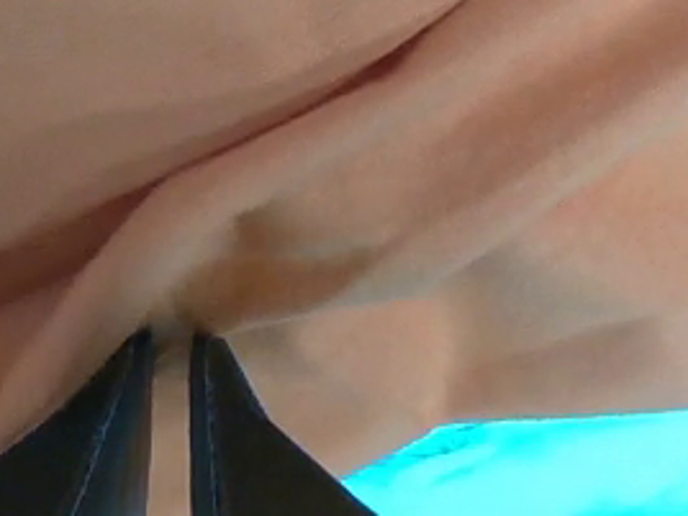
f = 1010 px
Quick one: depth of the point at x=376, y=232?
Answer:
14.0 cm
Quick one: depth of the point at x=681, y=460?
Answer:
21.7 cm
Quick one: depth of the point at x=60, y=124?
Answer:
11.7 cm
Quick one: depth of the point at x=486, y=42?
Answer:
12.5 cm
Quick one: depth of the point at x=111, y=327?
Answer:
13.3 cm
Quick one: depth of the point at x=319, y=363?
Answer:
16.0 cm
